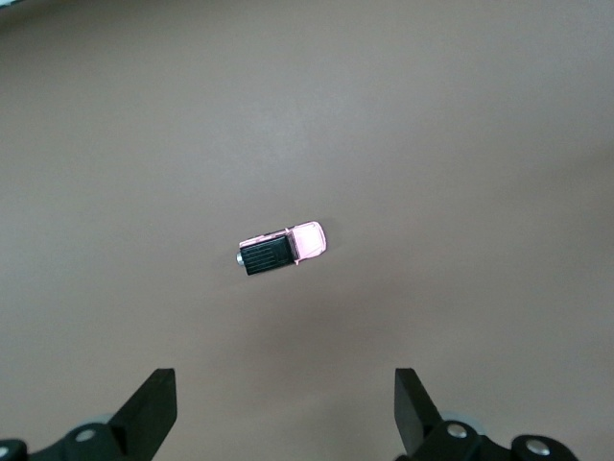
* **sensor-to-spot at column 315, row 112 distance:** 55.0 centimeters
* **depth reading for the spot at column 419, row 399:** 12.3 centimeters
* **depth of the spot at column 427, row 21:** 53.5 centimeters
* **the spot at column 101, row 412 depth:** 60.8 centimeters
